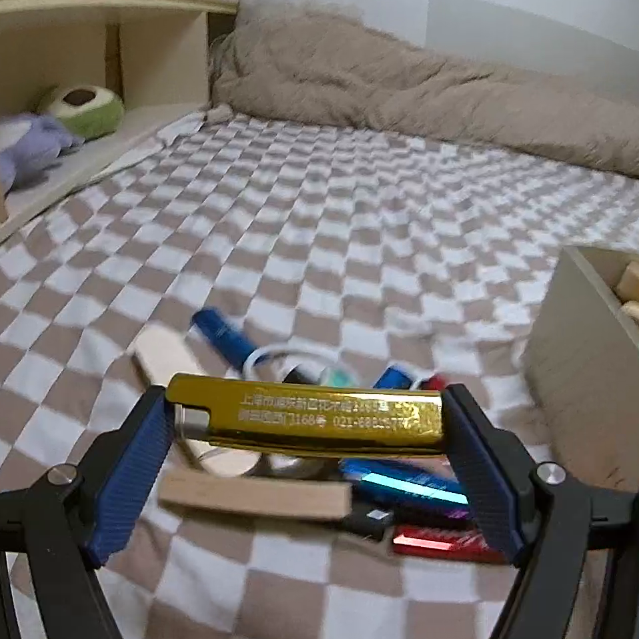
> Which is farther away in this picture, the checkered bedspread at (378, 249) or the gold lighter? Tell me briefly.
Farther: the checkered bedspread
